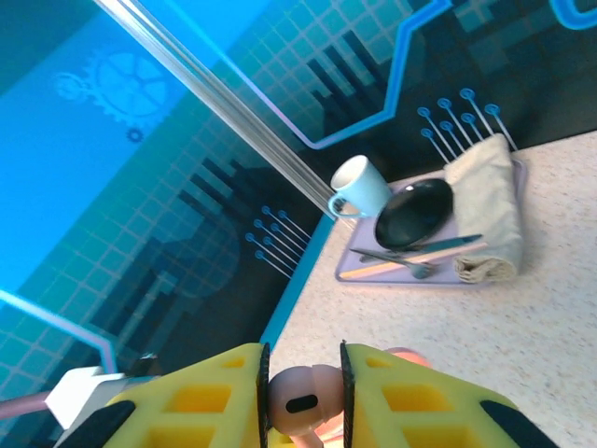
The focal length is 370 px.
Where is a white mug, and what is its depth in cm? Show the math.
Position in the image: (358, 186)
Edges: (336, 169), (374, 216)
Size in pixels = √((374 - 336)² + (216 - 169)²) = 60 px
Actual size ≈ 11.6 cm
Depth = focal length · actual size / size in pixels = 370 · 11.6 / 60 = 71.5 cm
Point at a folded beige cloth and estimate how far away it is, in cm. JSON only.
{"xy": [485, 201], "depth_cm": 50.9}
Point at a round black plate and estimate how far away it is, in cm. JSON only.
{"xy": [413, 213], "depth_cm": 62.0}
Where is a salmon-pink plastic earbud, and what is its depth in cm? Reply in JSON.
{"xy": [304, 400], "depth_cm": 8.3}
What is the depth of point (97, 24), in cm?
64.9
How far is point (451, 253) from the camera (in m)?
0.51
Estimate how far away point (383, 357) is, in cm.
8.0
